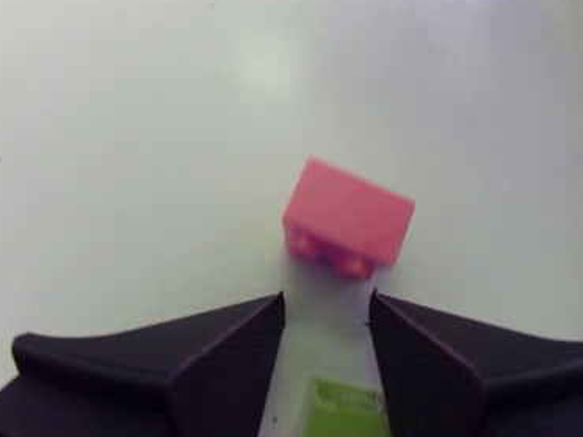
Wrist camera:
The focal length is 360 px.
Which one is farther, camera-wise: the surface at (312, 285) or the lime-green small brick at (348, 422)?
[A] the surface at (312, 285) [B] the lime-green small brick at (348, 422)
A
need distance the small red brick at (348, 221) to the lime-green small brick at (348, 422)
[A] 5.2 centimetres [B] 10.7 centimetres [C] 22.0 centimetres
A
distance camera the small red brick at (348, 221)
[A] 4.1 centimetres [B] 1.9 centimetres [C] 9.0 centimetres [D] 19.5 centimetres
C
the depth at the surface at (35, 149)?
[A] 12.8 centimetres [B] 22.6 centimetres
A
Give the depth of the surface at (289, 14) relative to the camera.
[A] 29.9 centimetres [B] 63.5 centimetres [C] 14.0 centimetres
C
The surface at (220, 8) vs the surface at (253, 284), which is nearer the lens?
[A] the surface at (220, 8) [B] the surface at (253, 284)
B
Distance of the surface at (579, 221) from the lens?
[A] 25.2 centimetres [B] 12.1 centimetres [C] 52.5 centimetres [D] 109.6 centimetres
B
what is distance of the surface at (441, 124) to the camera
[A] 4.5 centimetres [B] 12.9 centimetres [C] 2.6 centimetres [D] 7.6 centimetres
B
